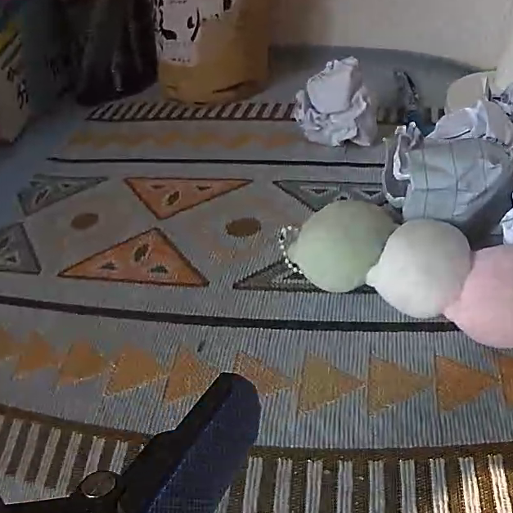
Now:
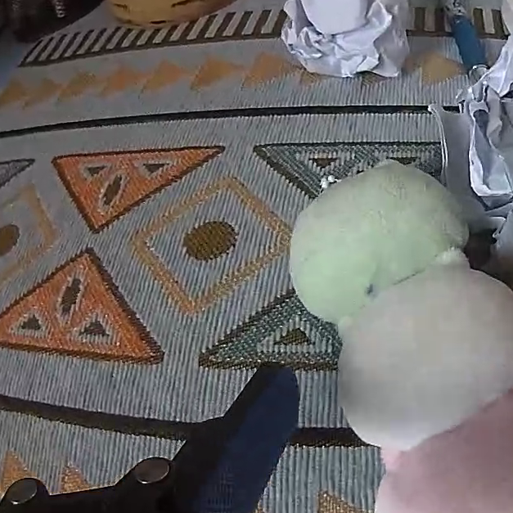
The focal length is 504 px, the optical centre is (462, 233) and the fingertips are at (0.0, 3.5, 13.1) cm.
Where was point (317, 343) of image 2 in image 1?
[309, 279]
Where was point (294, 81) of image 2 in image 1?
[300, 147]
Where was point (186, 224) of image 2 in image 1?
[227, 218]
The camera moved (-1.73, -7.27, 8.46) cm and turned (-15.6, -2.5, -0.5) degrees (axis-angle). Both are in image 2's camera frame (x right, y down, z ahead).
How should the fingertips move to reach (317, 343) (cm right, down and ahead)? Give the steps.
Match in image 1: (309, 279)
Lens distortion: small
Corrected for the turn = (309, 279) rotated by (15.6, 2.5, 0.5) degrees = (331, 140)
Disparity in y = 140 - 343 = -203 px
Pixels from centre = 140 - 233 = -93 px
Depth = (focal length * move down - pixels from centre * move ahead) / disparity = (504 * (-7.27) - (-93) * 8.46) / (-203) = (-3664.08 - (-786.78)) / (-203) = -2877.3 / (-203) = 14.2 cm
Right of the camera: about -4.3 cm
Down from the camera: about 3.2 cm
Offset = (right, down, depth) - fingertips = (-4.3, 3.2, 14.2) - (0.0, 3.5, 13.1) = (-4.3, -0.3, 1.1) cm
Would closing now pinch that exact spot? maybe
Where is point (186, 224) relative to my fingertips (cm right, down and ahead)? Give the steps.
Match in image 1: (227, 218)
Lens distortion: large, but it has little effect on this depth
Corrected for the turn = (227, 218) rotated by (15.6, 2.5, 0.5) degrees = (244, 76)
Disparity in y = 76 - 224 = -148 px
Pixels from centre = 76 - 233 = -157 px
Depth = (focal length * move down - pixels from centre * move ahead) / disparity = (504 * (-7.27) - (-157) * 8.46) / (-148) = (-3664.08 - (-1328.22)) / (-148) = -2335.86 / (-148) = 15.8 cm
Right of the camera: about -9.7 cm
Down from the camera: about -0.3 cm
Offset = (right, down, depth) - fingertips = (-9.7, -0.3, 15.8) - (0.0, 3.5, 13.1) = (-9.7, -3.8, 2.7) cm
Would closing now pinch that exact spot? no
